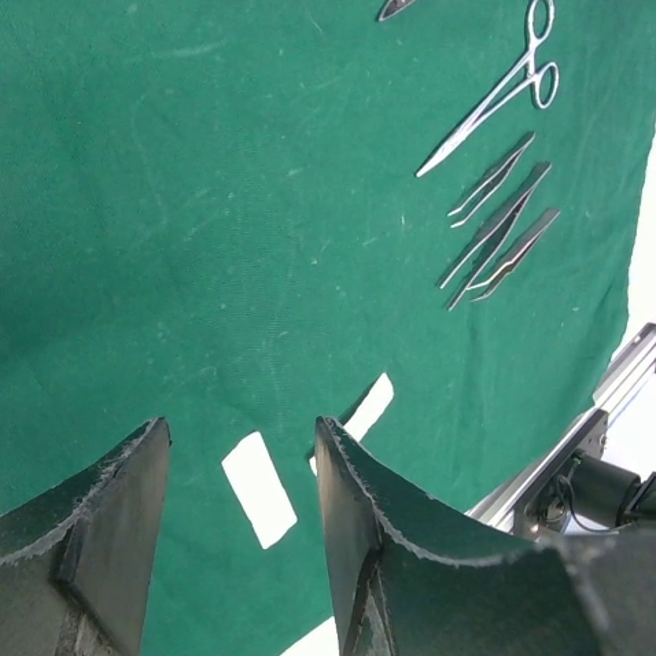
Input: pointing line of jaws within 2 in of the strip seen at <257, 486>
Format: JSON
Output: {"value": false}
